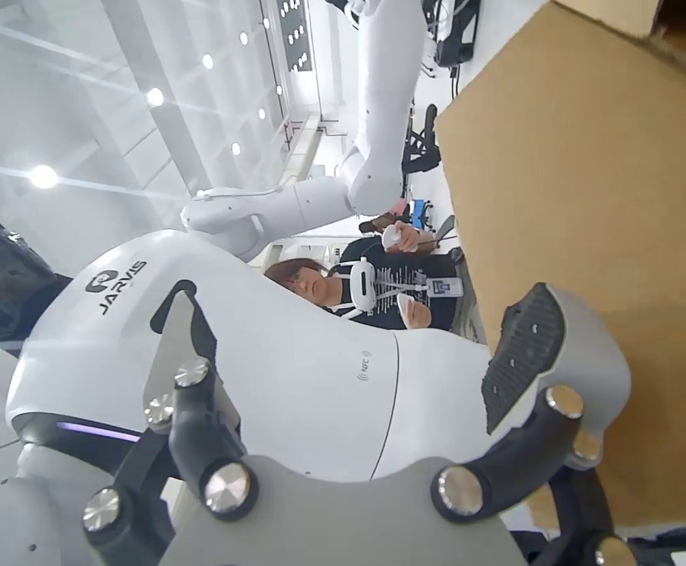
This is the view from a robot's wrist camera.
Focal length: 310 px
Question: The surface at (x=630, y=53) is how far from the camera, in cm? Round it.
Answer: 13 centimeters or so.

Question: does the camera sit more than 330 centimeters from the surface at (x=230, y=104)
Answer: yep

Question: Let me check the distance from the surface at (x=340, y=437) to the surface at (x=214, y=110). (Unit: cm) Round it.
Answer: It comes to 641 centimeters.

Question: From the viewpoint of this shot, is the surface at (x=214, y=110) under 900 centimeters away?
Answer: yep

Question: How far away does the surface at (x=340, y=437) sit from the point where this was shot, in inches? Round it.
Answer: I'd say 13 inches.

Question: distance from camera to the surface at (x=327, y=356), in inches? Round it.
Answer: The camera is 14 inches from the surface at (x=327, y=356).

